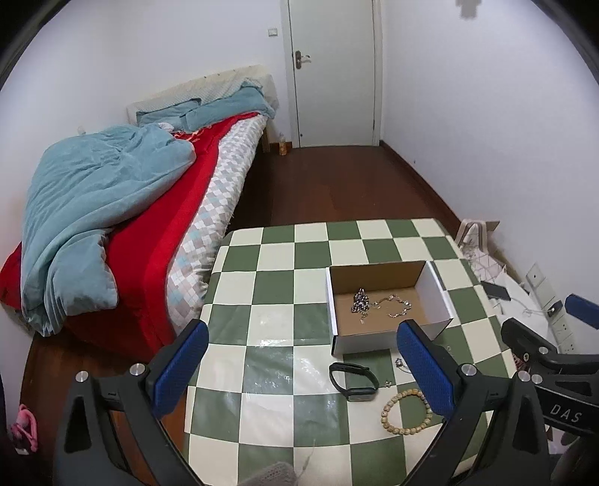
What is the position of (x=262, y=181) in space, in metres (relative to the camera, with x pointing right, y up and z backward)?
(-0.289, 0.547, -1.663)

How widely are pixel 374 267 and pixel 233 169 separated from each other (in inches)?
27.30

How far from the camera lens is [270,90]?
167.4cm

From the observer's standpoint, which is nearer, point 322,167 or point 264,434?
point 264,434

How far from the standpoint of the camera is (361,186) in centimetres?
153.5

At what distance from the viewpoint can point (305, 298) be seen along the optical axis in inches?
15.48

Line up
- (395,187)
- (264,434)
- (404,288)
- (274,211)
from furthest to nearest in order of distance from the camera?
(395,187)
(274,211)
(404,288)
(264,434)

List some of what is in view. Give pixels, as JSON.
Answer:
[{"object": "wooden bead bracelet", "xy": [403, 411]}, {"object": "silver chain", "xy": [401, 363]}]

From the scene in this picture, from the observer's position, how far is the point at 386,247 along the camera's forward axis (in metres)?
0.472

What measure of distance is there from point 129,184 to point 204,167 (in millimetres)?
294

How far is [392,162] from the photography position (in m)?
1.863

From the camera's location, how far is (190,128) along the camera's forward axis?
4.718ft

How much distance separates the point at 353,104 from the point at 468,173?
1410mm

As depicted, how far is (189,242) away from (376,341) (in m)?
0.440

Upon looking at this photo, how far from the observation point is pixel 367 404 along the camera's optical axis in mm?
257

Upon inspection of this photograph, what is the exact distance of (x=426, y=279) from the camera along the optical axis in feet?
1.124

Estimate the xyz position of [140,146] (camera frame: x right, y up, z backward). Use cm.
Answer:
(-62.9, 42.0, -66.5)

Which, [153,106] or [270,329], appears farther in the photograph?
[153,106]
